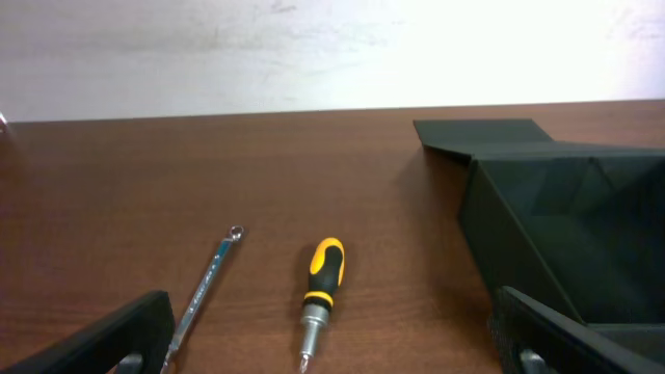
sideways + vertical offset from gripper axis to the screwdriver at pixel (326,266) Left: 5 millimeters, down: 118 millimeters.
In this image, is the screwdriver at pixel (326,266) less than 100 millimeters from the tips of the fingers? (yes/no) No.
